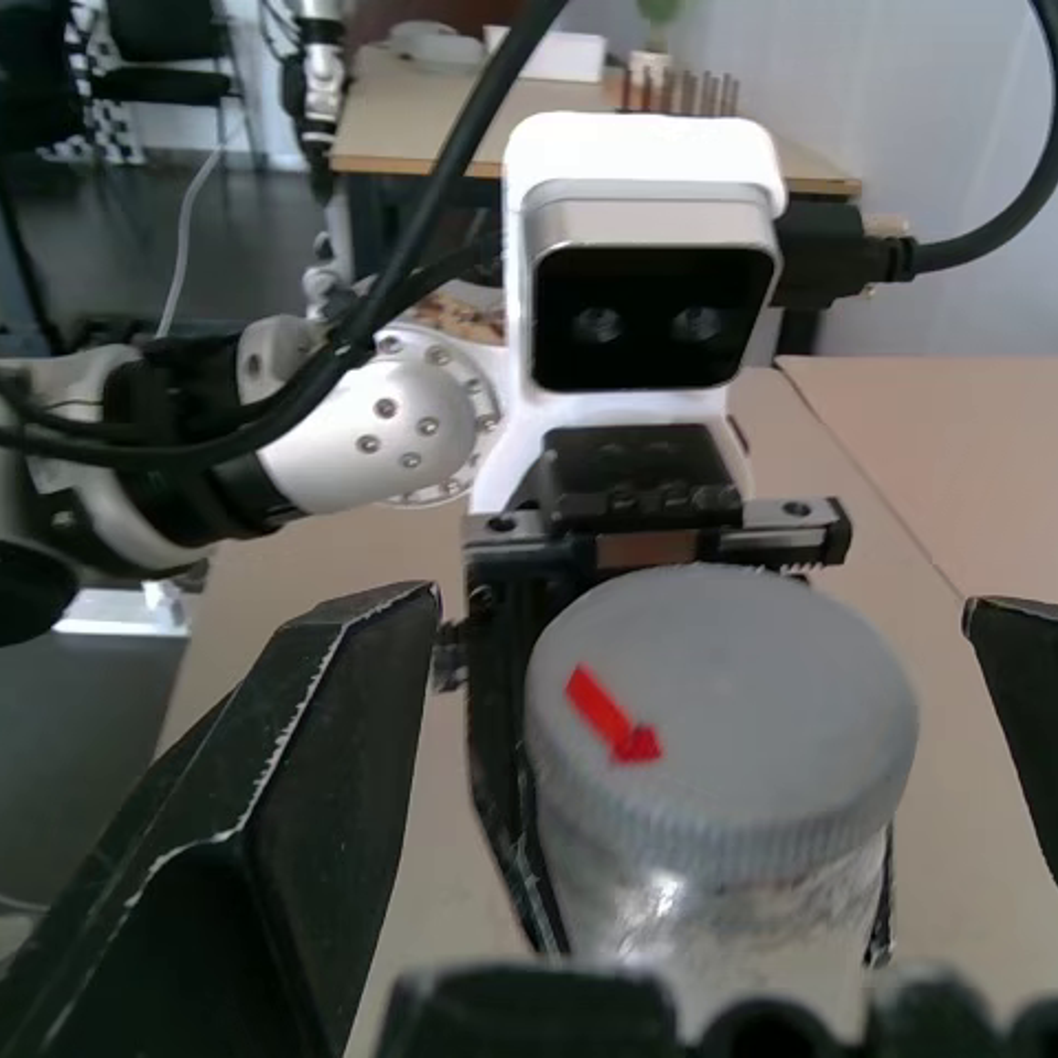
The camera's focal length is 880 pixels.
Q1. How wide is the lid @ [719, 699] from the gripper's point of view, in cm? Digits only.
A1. 4.4

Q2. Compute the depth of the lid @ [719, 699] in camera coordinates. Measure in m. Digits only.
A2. 0.103

